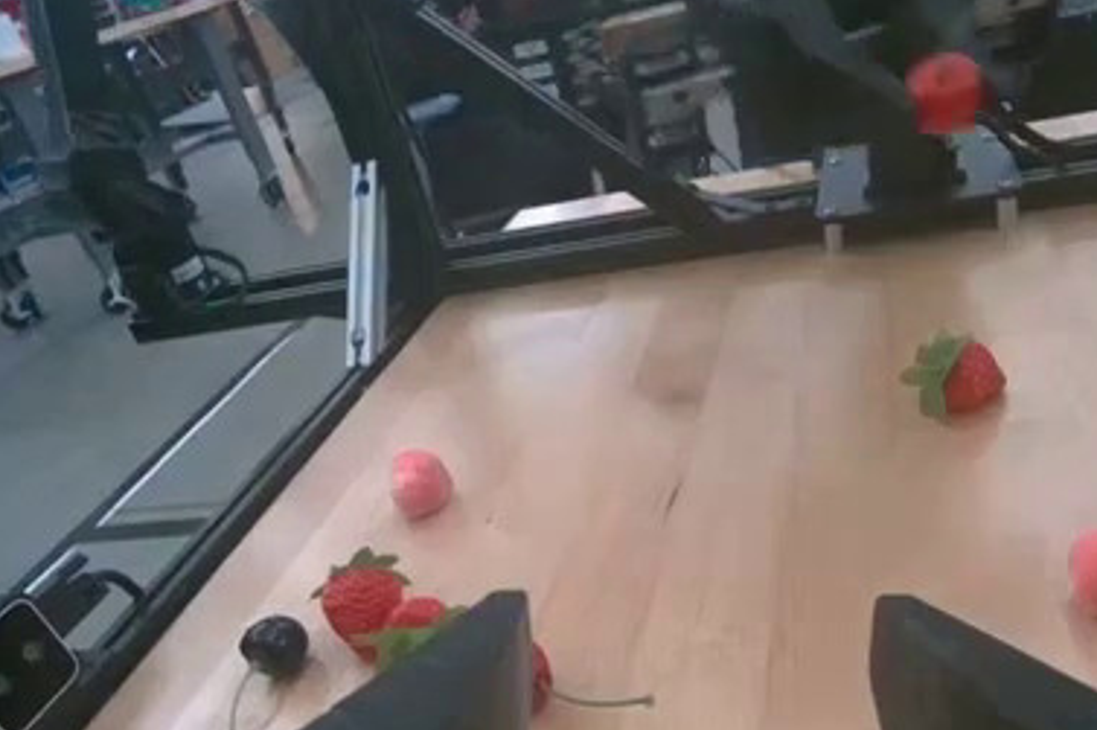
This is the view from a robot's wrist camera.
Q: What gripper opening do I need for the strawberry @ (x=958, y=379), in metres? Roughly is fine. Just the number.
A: 0.04
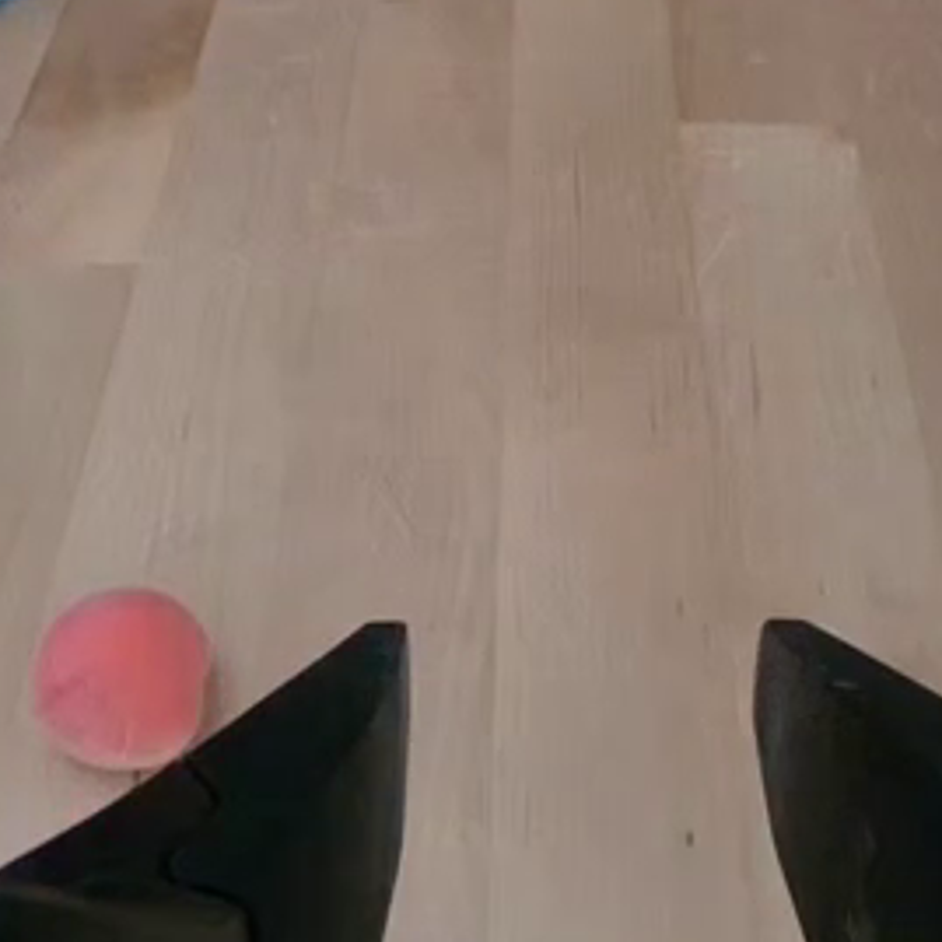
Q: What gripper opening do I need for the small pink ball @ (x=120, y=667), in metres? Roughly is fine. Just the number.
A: 0.03
